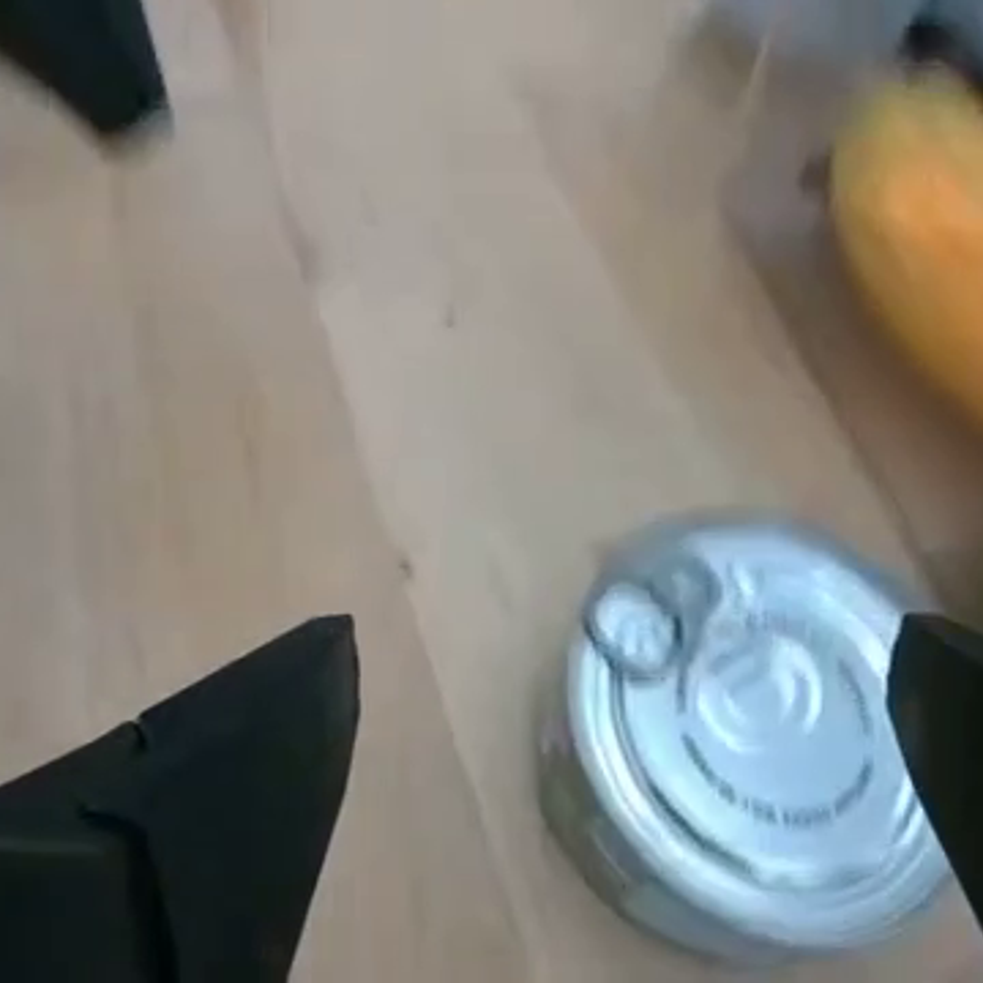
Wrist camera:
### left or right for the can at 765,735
Right.

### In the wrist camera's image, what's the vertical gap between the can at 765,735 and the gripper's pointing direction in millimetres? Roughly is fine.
52 mm down.

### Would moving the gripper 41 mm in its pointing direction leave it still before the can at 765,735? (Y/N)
Y.

